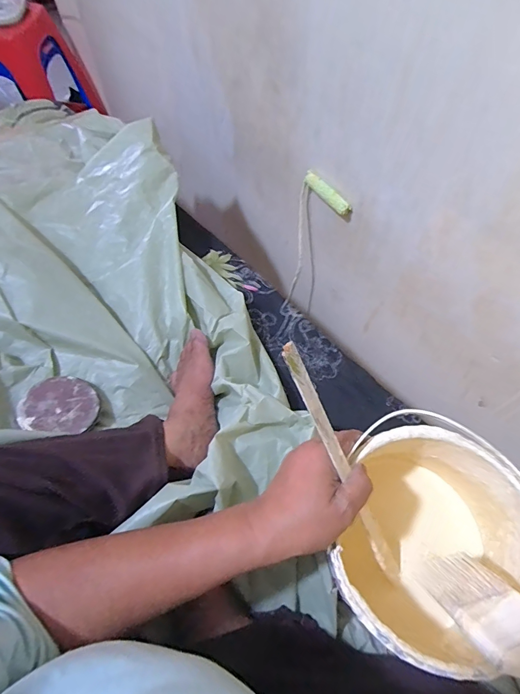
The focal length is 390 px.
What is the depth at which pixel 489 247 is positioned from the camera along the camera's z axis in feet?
1.699

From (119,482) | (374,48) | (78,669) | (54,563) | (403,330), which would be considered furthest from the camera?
(403,330)

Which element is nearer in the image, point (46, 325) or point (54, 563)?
point (54, 563)

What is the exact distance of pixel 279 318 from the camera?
669 millimetres

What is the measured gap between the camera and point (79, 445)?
0.446 meters

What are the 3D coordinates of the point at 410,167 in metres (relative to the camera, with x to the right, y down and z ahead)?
(0.217, -0.260, 0.562)

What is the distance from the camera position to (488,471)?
1.184ft

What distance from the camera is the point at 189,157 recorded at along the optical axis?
126.8cm

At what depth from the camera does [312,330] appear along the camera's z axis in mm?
661

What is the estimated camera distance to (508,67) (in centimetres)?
39.5

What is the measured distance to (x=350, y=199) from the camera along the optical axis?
697mm

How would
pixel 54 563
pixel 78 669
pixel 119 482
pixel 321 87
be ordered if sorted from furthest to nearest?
pixel 321 87
pixel 119 482
pixel 54 563
pixel 78 669

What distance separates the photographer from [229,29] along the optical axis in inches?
29.13

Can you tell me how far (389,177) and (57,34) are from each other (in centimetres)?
143.9

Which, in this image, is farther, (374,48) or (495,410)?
(495,410)

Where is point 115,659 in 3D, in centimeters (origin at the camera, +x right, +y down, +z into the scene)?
(-9.0, 19.3, 24.0)

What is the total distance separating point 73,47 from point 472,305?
5.799 ft

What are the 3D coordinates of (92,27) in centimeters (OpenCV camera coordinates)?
(-59.1, -112.9, 137.4)

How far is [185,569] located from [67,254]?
56.9 cm

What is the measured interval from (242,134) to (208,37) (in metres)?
0.192

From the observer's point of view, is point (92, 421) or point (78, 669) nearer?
point (78, 669)

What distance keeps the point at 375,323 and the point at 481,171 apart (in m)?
0.415

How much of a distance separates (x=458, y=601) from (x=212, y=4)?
97.6 centimetres
